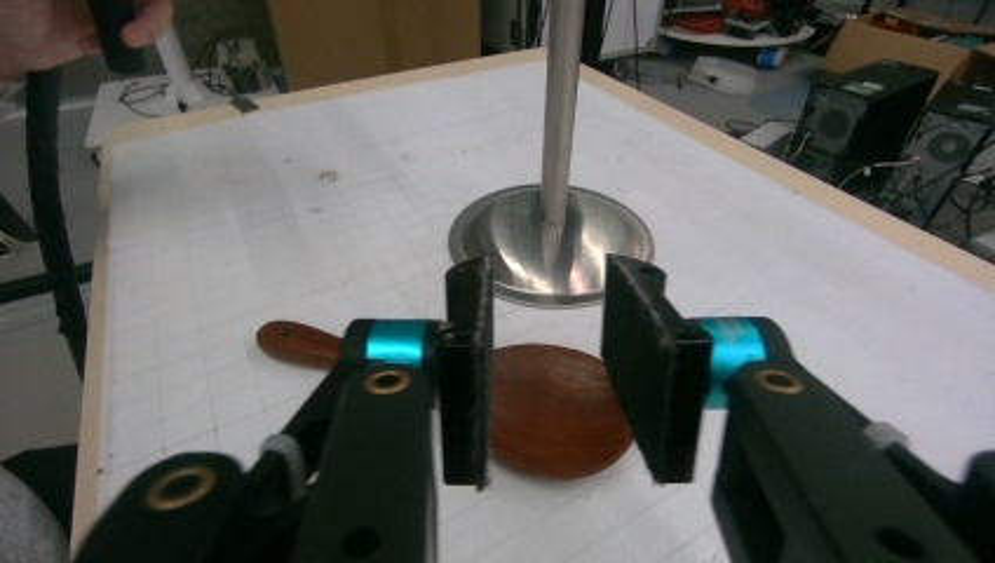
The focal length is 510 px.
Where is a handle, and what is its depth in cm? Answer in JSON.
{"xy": [292, 341], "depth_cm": 28.1}
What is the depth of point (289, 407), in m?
0.264
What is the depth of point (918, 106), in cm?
148.1
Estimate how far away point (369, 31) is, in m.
1.799
